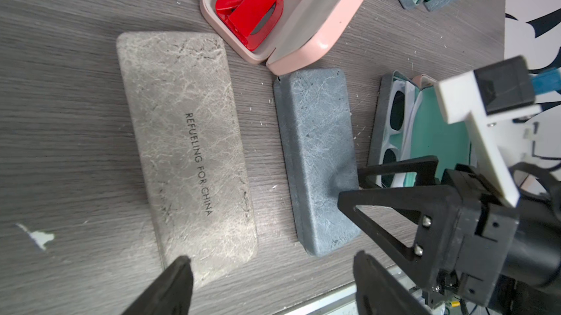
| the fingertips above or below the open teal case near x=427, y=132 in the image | below |
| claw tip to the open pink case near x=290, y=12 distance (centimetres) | 20 |
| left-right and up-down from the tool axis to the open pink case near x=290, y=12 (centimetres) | right by 2, up by 10 |
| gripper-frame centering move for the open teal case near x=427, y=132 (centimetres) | right by 20, down by 3 |
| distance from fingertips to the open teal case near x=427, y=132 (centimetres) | 29 |
